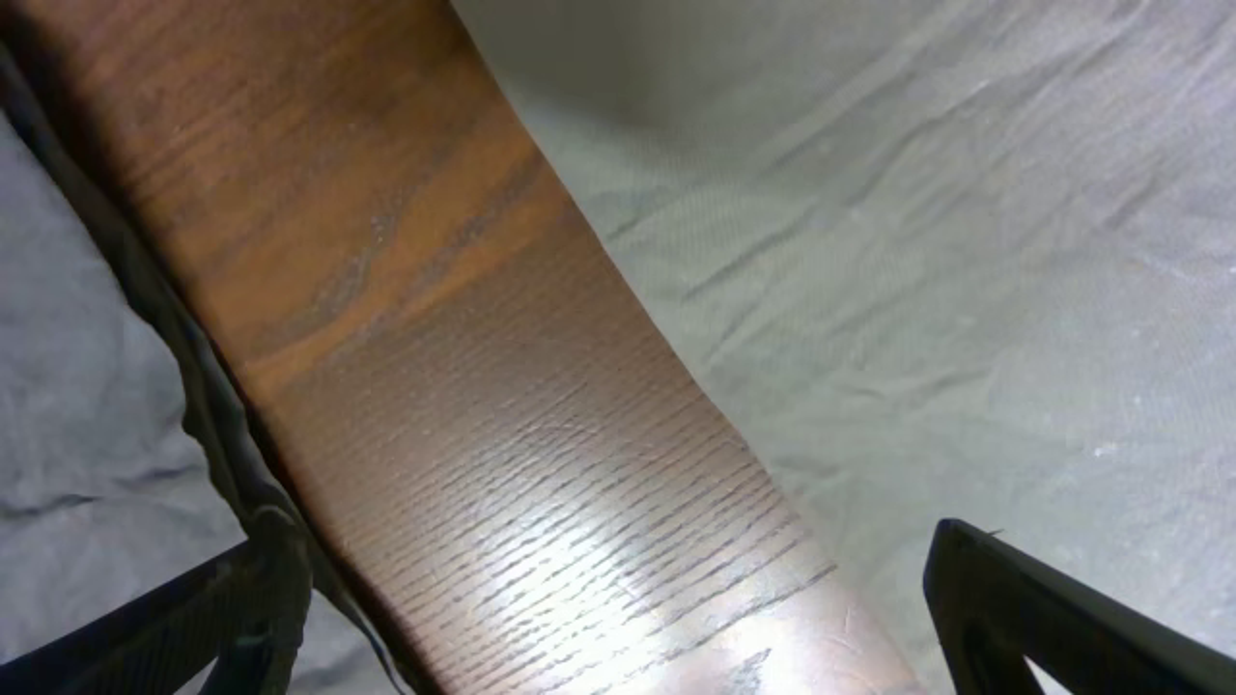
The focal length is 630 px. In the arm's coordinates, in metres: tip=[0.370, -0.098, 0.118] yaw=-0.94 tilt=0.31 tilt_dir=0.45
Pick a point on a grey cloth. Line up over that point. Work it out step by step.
Grey cloth: at (902, 190)
Where the gripper would land: (593, 401)
Offset right in the image ≈ 0.095 m
Offset up in the image ≈ 0.071 m
Image right, in the arm's axes = (cos(yaw), sin(yaw)) = (cos(-0.94), sin(-0.94)) = (0.590, -0.808)
Image up, in the arm's axes = (-sin(yaw), cos(yaw)) = (0.808, 0.590)
Move = offset right · image right + offset up · image up = 0.095 · (0.590, -0.808) + 0.071 · (0.808, 0.590) = (0.113, -0.035) m
Goal = tip + move = (0.370, -0.098) + (0.113, -0.035) = (0.483, -0.133) m
Distance to move = √(0.113² + (-0.035)²) = 0.118 m
Lined up to begin with (within 0.02 m)? 0.118 ≥ 0.02, so no
